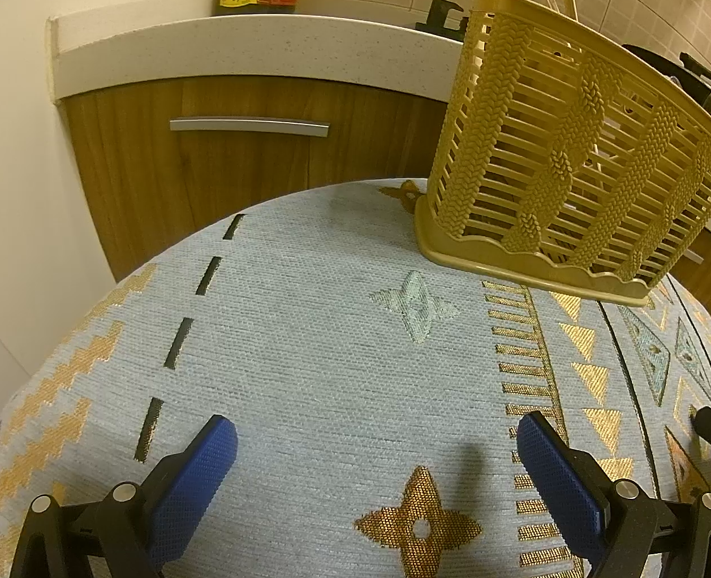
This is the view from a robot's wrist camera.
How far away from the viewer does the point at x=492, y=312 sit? ~16.9 cm
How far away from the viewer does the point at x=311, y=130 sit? ~25.7 cm
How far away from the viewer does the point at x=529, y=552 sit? ~8.8 cm
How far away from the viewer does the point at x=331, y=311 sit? ~15.7 cm
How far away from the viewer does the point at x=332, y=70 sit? ~21.8 cm
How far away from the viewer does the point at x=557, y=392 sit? ~13.9 cm
